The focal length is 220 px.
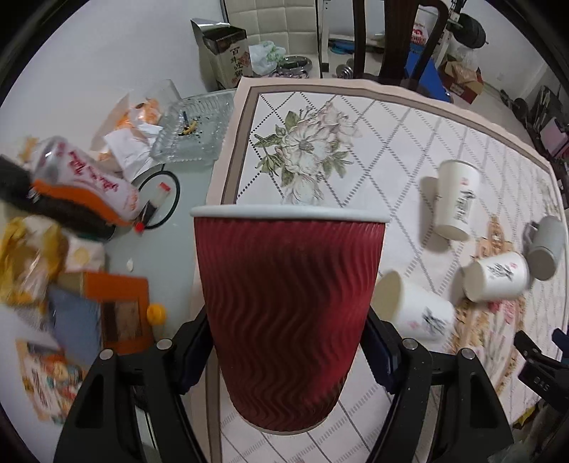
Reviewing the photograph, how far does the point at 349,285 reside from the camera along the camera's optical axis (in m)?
0.068

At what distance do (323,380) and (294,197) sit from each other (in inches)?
8.64

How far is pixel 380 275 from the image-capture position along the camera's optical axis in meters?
0.238

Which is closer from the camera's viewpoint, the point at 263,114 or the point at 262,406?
the point at 262,406

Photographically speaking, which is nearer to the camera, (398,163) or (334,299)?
(334,299)

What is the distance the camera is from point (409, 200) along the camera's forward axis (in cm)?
25.3

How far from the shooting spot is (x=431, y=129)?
273 mm

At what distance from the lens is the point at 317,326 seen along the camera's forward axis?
0.068m

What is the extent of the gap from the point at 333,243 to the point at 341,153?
0.826 feet

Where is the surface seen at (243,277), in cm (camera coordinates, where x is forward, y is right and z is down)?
(6.4, -1.3, 1.1)

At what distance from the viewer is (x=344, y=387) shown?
0.214 m

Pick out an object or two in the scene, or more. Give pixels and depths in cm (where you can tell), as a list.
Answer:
- mat (391,118): 28.1 cm
- red cup (290,313): 6.5 cm
- bare table (185,249): 27.1 cm
- glass tray (194,130)
- tall carton (228,57): 51.7 cm
- orange box (121,313): 19.7 cm

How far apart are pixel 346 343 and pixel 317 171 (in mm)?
234

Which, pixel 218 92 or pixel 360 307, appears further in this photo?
pixel 218 92

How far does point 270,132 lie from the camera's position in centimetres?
29.1

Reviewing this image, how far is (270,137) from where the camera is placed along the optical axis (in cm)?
28.9

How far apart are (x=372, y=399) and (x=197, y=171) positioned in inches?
15.57

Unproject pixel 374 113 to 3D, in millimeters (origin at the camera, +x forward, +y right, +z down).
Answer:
(285, 141, -204)
